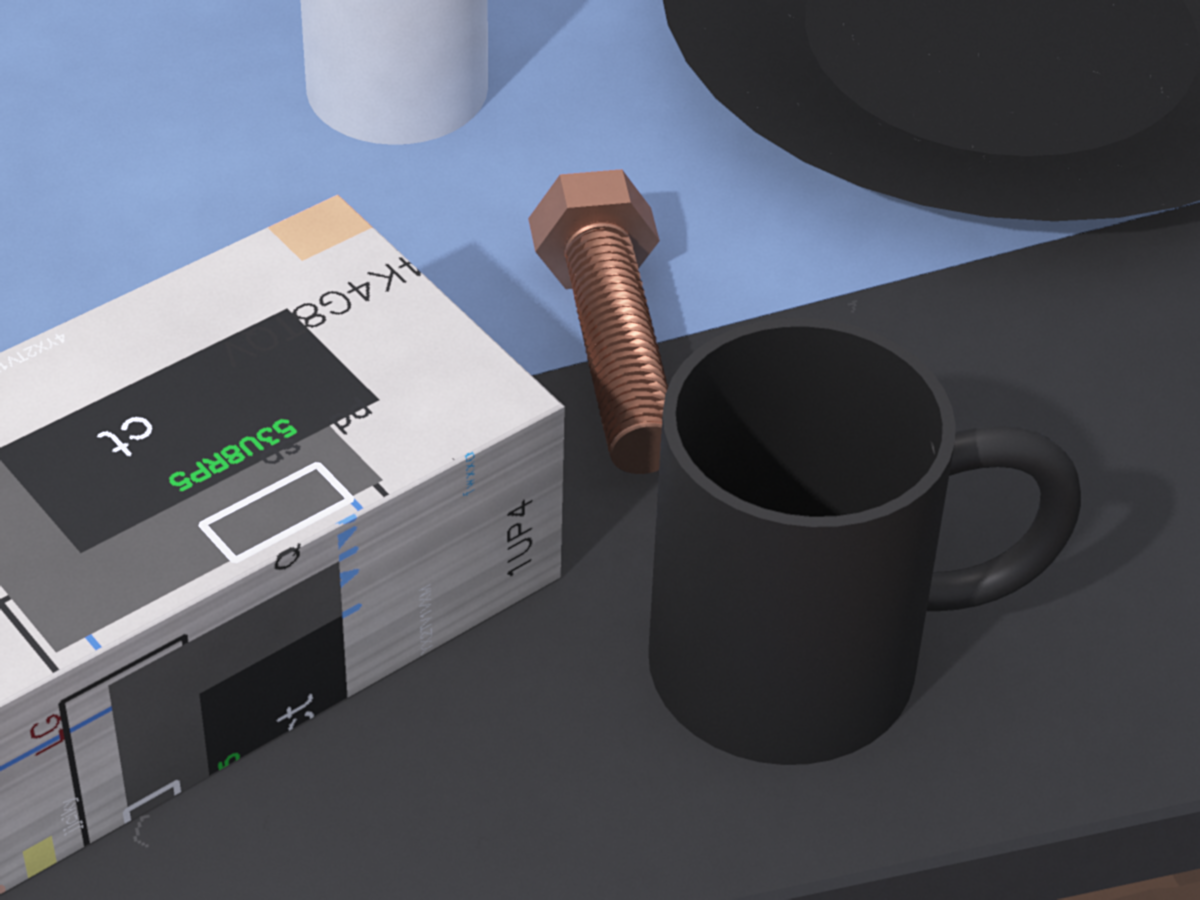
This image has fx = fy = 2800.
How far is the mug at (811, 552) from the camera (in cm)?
70.5
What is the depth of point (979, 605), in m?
0.70
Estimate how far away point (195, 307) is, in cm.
70.5
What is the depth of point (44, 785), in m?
0.64
